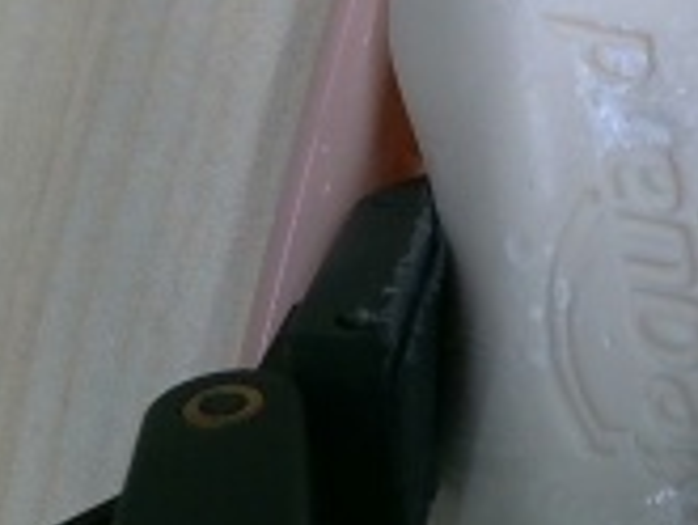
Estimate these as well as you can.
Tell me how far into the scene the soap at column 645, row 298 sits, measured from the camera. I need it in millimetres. Approximately 76 millimetres.
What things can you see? I can see a white bar of soap, a black gripper finger, a pink edge, a bit of orange and a pale streaky surface.
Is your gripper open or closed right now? I can't tell; only one finger is visible.
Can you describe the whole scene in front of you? A white bar with raised or engraved lettering fills the right side of the view, with a black gripper finger up against it. Behind them is a pink edge with a patch of orange, and a pale surface with a streaky, wood-like grain lies to the left.
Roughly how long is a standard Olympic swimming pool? 50 metres.
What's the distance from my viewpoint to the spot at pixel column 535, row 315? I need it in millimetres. Approximately 79 millimetres.
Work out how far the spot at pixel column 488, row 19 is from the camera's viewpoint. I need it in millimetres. Approximately 79 millimetres.
